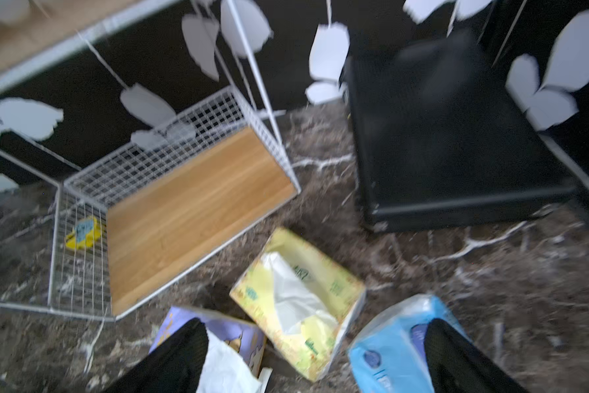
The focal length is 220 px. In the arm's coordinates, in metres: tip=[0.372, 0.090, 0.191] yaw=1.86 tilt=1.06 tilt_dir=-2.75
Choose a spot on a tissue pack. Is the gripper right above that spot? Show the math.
Tissue pack: at (297, 293)
Where the gripper would land: (340, 344)
Offset right in the image: about -0.038 m
Offset up in the image: about 0.041 m
Image right, in the arm's axes = (cos(yaw), sin(yaw)) = (cos(1.86), sin(1.86)) = (-0.285, 0.958)
Image up, in the arm's axes = (-sin(yaw), cos(yaw)) = (-0.958, -0.285)
Move = offset right * image right + offset up * image up = -0.038 * (-0.285, 0.958) + 0.041 * (-0.958, -0.285) = (-0.028, -0.048) m
New position = tip + move = (0.372, 0.090) + (-0.028, -0.048) = (0.344, 0.042) m
Distance to move = sqrt((-0.028)^2 + (-0.048)^2) = 0.056 m
Lined up (within 0.02 m)? 0.056 >= 0.02, so no
